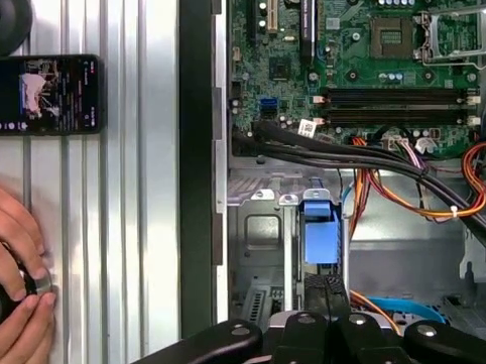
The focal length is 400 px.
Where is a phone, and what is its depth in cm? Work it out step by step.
Pixel: (32, 96)
Endpoints: (40, 56), (41, 134)
Span in pixels = sqrt((41 - 40)^2 + (134 - 56)^2) = 78 px
Actual span ≈ 7.8 cm
Depth = focal length * actual span / span in pixels = 400 * 7.8 / 78 = 40.0 cm
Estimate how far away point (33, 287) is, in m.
0.385
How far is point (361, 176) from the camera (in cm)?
33.8
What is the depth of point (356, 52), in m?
0.393
